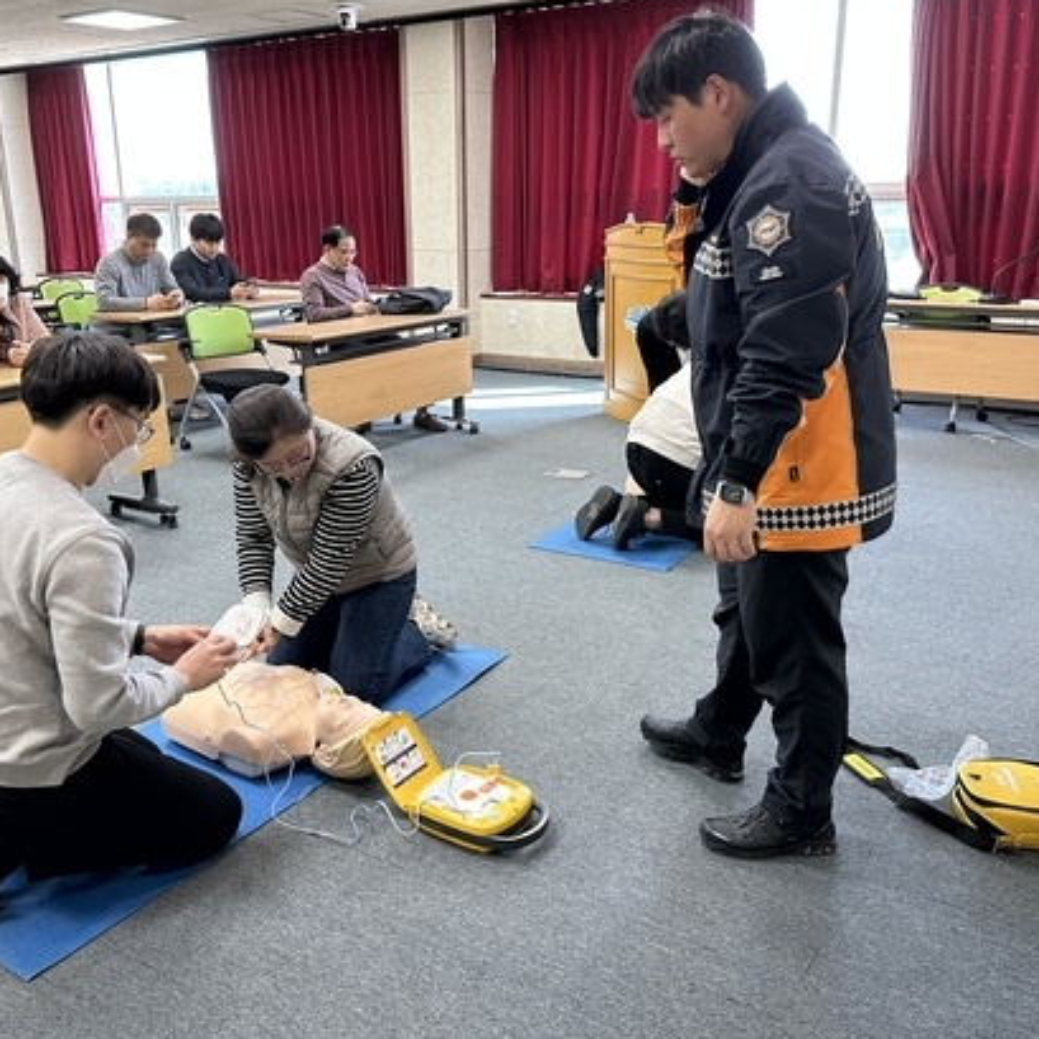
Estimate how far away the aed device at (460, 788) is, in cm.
212.3
